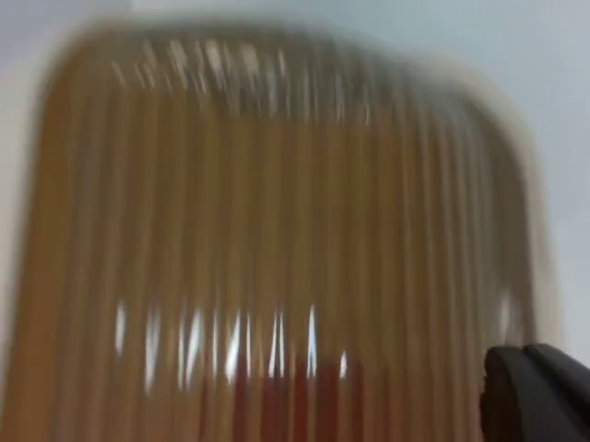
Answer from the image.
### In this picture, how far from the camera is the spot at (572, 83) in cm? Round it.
34 centimeters

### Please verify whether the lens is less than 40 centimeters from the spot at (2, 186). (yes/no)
yes

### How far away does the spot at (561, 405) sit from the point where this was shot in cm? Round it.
9 centimeters

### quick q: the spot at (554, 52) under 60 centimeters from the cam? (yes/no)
yes

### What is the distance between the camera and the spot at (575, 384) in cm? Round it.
10 centimeters

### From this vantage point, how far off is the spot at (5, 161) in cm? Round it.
25 centimeters

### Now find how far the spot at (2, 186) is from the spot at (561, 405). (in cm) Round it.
23 centimeters

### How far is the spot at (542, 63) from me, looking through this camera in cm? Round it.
35 centimeters

